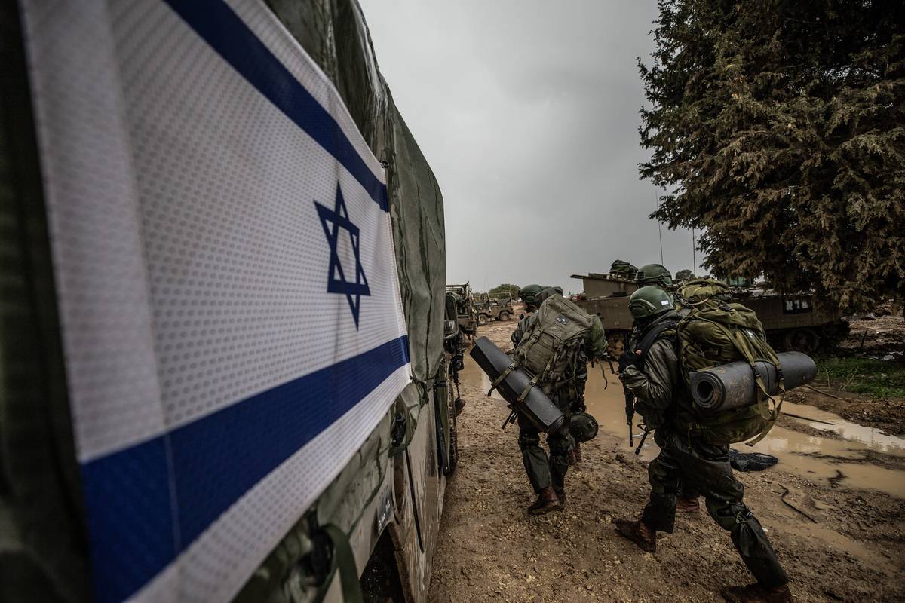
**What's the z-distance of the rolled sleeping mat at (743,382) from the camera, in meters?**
1.80 m

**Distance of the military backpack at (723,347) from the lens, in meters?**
1.93 m

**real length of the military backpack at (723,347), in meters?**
0.79 m

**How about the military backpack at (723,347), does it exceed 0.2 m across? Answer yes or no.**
yes

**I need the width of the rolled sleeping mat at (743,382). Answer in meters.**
0.19 m

